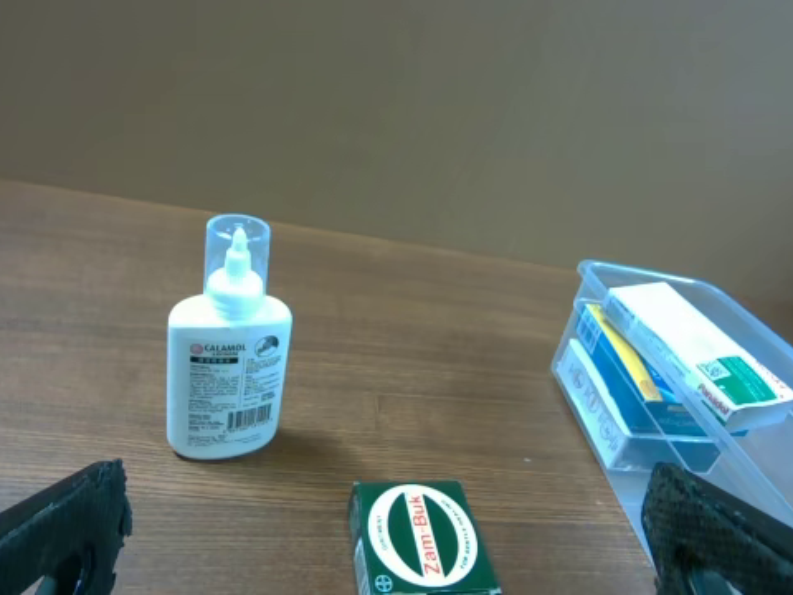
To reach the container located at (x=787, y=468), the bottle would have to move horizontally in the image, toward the right.
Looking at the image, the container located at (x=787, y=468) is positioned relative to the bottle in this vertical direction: down.
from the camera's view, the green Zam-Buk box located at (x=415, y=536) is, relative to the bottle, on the right.
